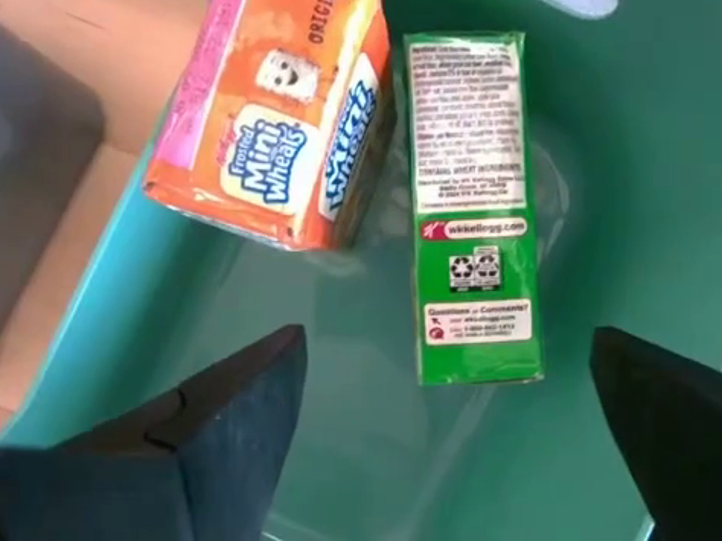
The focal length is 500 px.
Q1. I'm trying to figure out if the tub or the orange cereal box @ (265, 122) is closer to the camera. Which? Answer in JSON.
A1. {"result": "orange cereal box"}

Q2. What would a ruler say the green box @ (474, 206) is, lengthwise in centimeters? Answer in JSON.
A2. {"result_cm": 12}

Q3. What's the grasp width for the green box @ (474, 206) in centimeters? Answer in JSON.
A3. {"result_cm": 4}

